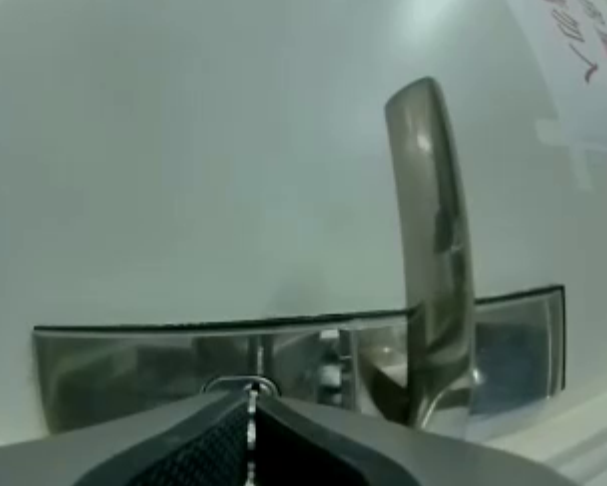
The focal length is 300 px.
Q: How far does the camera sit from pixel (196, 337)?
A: About 14.4 cm from the camera.
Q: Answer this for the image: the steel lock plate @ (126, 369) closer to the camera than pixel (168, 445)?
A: no
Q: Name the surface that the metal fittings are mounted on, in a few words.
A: A smooth, pale door
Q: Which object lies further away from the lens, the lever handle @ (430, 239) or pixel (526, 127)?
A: I think pixel (526, 127).
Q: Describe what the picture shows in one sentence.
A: A gripper is held close to a shiny metal lever handle and its backing plate on a pale door, with part of a paper with red writing at the top right.
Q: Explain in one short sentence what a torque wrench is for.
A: A torque wrench tightens a bolt or nut to a specific torque.
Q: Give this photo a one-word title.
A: Handle
